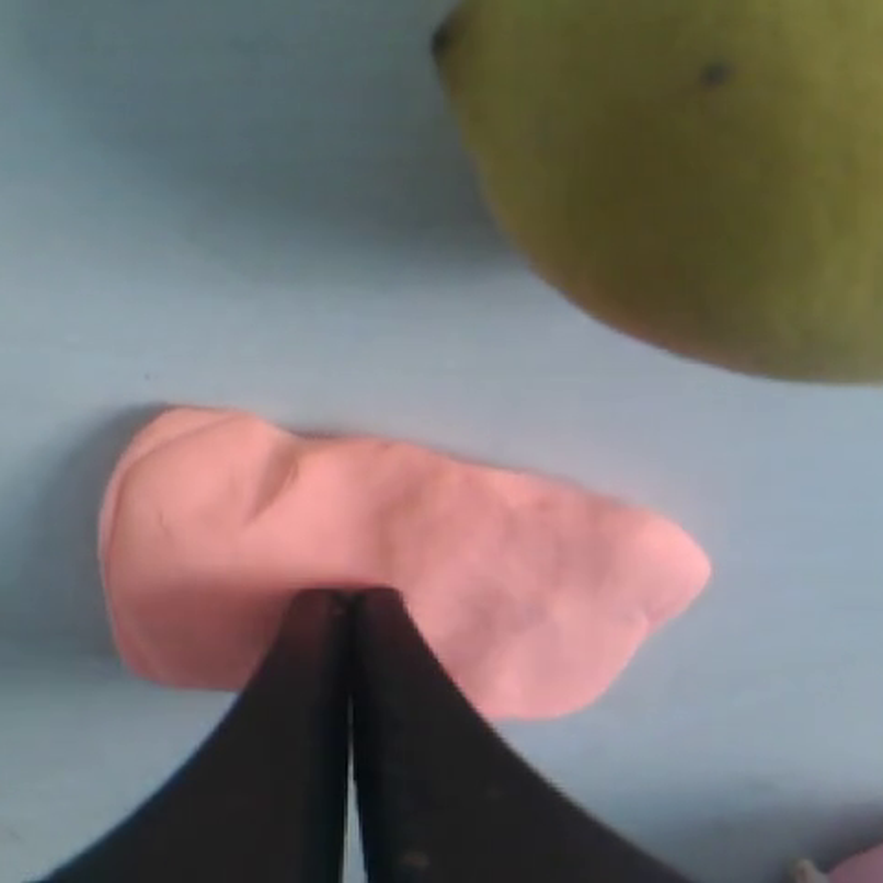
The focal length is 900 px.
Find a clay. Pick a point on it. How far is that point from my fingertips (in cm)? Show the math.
Where the fingertips would meet: at (352, 661), depth ≈ 12.0 cm
Clay: at (538, 580), depth ≈ 12.2 cm
Ahead = object depth - fingertip depth = 12.2 - 12.0 = 0.2 cm
Right of the fingertips ≈ 2.5 cm
Down from the fingertips ≈ -1.0 cm
Total distance = √(ahead² + right² + down²) = √(0.2² + 2.5² + (-1.0)²) = 2.7 cm
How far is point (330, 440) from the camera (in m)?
0.121
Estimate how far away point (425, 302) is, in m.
0.118
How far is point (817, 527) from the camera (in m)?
0.127
